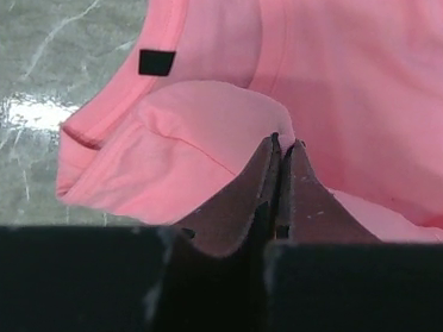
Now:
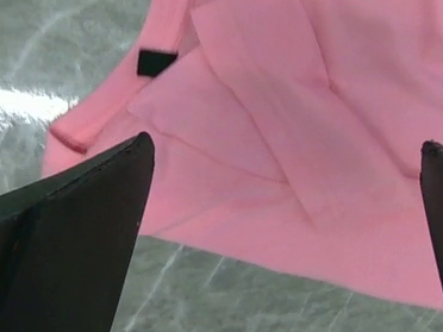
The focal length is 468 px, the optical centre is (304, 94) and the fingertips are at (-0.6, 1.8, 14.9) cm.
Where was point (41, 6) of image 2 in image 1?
[48, 13]
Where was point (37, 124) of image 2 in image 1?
[50, 122]
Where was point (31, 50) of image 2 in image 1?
[42, 54]
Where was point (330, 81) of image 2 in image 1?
[322, 74]
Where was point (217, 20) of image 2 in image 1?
[211, 20]
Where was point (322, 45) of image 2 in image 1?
[311, 39]
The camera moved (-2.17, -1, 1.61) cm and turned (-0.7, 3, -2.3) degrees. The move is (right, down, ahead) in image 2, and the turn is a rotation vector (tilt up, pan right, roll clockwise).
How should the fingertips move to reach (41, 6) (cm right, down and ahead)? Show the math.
Match in image 1: (48, 13)
Lens distortion: small
Without the rotation = (48, 13) rotated by (0.7, -3, 2.3) degrees = (18, -7)
Disparity in x = 18 - 41 = -23 px
Pixels from centre = 18 - 304 = -286 px
Depth = (focal length × move right - pixels from centre × move ahead) / disparity = (468 × (-2.17) - (-286) × 1.61) / (-23) = (-1015.56 - (-460.46)) / (-23) = -555.1 / (-23) = 24.1 cm
Right of the camera = (x - centre x) × depth / focal length = (41 - 304) × 24.1 / 468 = -13.5 cm
Down from the camera = (y - centre y) × depth / focal length = (6 - 94) × 24.1 / 468 = -4.5 cm
From the fingertips = (right, down, depth) - fingertips = (-13.5, -4.5, 24.1) - (-0.6, 1.8, 14.9) = (-12.9, -6.3, 9.2) cm
Between the fingers? no
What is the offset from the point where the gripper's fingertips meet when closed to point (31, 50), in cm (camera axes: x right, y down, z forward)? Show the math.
Match in image 1: (42, 54)
Lens distortion: small
Without the rotation = (42, 54) rotated by (0.7, -3, 2.3) degrees = (10, 36)
Disparity in x = 10 - 31 = -21 px
Pixels from centre = 10 - 304 = -294 px
Depth = (focal length × move right - pixels from centre × move ahead) / disparity = (468 × (-2.17) - (-294) × 1.61) / (-21) = (-1015.56 - (-473.34)) / (-21) = -542.22 / (-21) = 25.8 cm
Right of the camera = (x - centre x) × depth / focal length = (31 - 304) × 25.8 / 468 = -15.1 cm
Down from the camera = (y - centre y) × depth / focal length = (50 - 94) × 25.8 / 468 = -2.4 cm
From the fingertips = (right, down, depth) - fingertips = (-15.1, -2.4, 25.8) - (-0.6, 1.8, 14.9) = (-14.5, -4.2, 10.9) cm
Between the fingers? no
